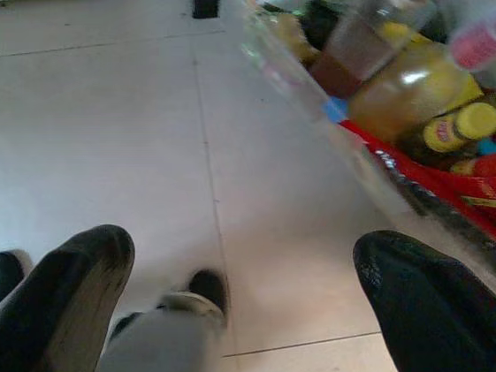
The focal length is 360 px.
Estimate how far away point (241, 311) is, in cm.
61.3
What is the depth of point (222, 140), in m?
0.645
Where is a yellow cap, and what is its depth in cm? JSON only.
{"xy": [476, 121], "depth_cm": 28.0}
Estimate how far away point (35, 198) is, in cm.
61.7
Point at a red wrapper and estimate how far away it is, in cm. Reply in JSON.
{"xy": [434, 181], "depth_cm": 29.4}
